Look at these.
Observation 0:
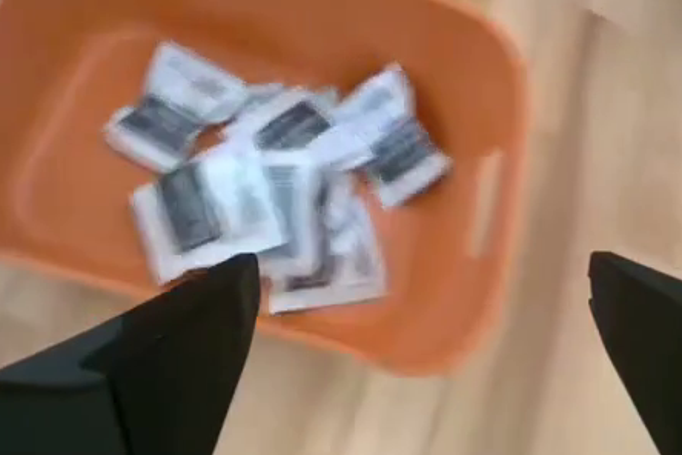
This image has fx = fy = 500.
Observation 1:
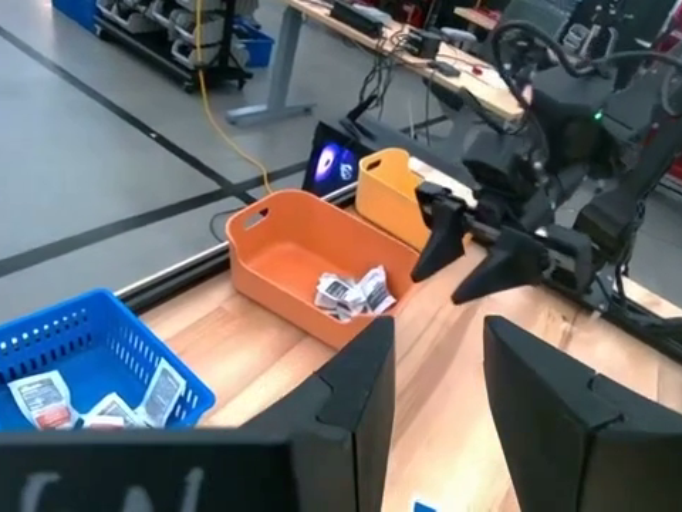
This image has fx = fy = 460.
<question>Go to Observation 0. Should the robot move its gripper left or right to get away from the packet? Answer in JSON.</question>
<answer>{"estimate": "right"}</answer>
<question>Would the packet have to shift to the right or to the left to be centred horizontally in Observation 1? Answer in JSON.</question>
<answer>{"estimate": "right"}</answer>
